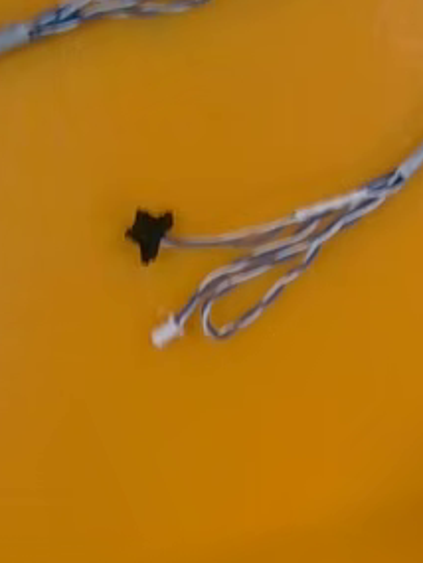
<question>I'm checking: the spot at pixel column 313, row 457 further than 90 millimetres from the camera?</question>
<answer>Yes.</answer>
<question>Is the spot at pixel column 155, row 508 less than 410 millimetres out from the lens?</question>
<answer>Yes.</answer>
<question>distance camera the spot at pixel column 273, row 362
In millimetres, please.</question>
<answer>226 millimetres.</answer>
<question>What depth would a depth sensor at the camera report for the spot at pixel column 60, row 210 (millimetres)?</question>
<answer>223 millimetres.</answer>
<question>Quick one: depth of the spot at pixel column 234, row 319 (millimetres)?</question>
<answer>225 millimetres.</answer>
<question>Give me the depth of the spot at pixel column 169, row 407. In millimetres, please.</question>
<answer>227 millimetres.</answer>
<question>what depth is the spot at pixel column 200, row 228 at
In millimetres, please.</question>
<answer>223 millimetres.</answer>
